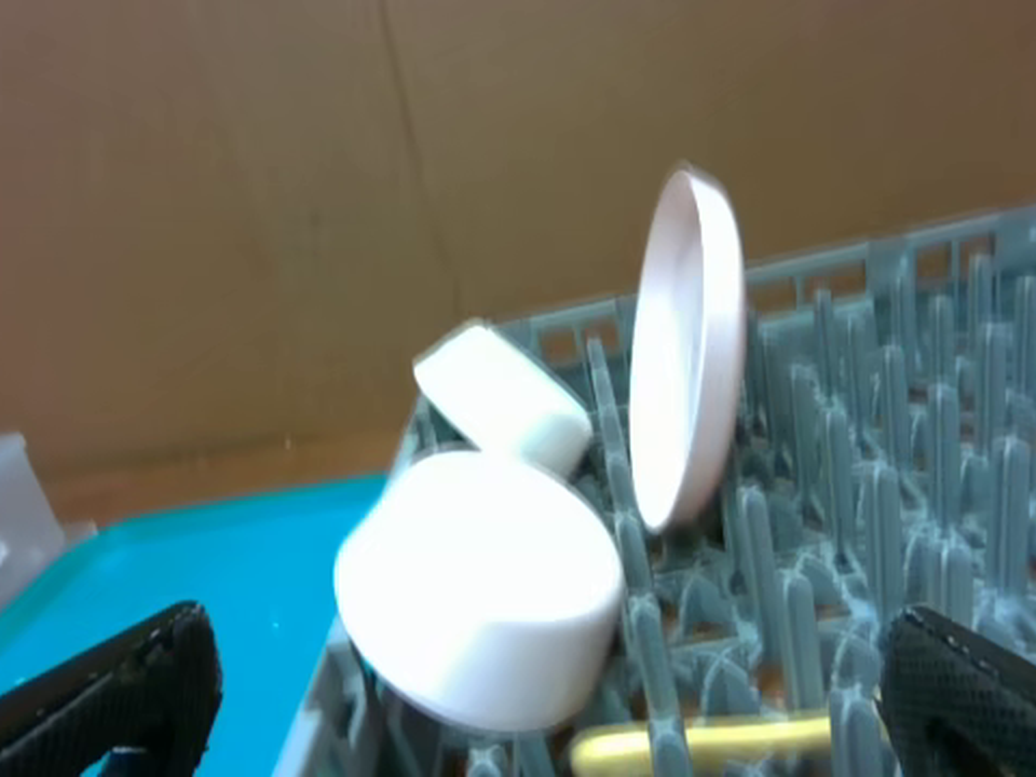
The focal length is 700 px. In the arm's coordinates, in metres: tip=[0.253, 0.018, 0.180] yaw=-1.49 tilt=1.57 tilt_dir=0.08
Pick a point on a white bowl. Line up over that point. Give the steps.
White bowl: at (480, 583)
Going straight down, the gripper lands: below the picture
Offset right in the picture ~ -0.044 m
Offset up in the picture ~ 0.118 m
Picture right, in the arm's axes = (cos(yaw), sin(yaw)) = (cos(-1.49), sin(-1.49)) = (0.081, -0.997)
Picture up, in the arm's axes = (-sin(yaw), cos(yaw)) = (0.997, 0.081)
Move = offset right * picture right + offset up * picture up = -0.044 * (0.081, -0.997) + 0.118 * (0.997, 0.081) = (0.114, 0.053) m
New position = tip + move = (0.253, 0.018) + (0.114, 0.053) = (0.367, 0.071) m
Distance to move = sqrt(0.114**2 + 0.053**2) = 0.126 m
Lined up already (within 0.02 m)? 0.126 >= 0.02, so no
